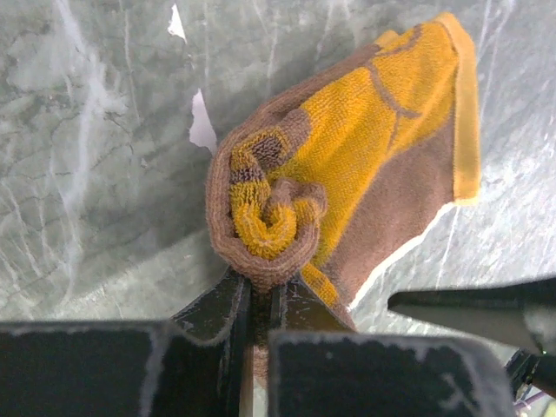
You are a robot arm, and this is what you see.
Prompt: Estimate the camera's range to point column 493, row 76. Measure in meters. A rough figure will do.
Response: 0.26

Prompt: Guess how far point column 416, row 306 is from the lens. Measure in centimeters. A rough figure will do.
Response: 15

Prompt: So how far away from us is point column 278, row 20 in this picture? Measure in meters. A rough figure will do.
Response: 0.15

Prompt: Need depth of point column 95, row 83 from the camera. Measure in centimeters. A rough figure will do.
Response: 12

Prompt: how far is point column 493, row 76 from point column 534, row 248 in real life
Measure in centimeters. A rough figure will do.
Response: 25

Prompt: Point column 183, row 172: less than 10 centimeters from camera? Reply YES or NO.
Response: NO

